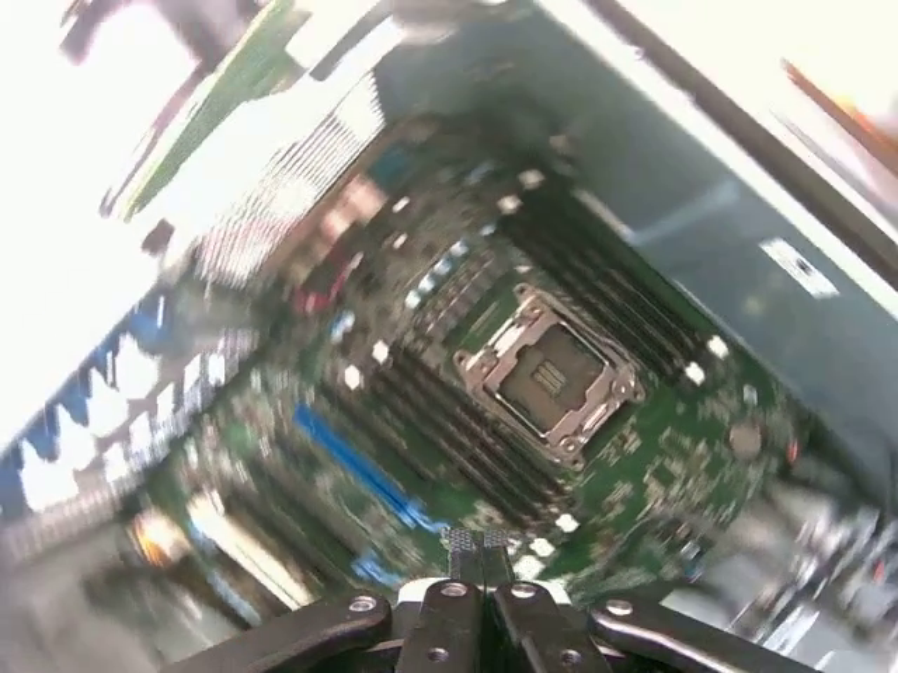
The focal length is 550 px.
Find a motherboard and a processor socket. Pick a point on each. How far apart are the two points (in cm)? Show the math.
Motherboard: at (474, 363), depth: about 33.2 cm
Processor socket: at (556, 379), depth: about 33.5 cm
Gap in the image plane: about 5.0 cm
Depth gap = 33.5 - 33.2 = 0.3 cm
Total distance = sqrt(gap in the image plane^2 + depth gap^2) = sqrt(5.0^2 + 0.3^2) = 5.0 cm
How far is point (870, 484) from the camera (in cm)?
33.6
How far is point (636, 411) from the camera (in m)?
0.34
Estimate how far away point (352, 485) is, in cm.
33.4
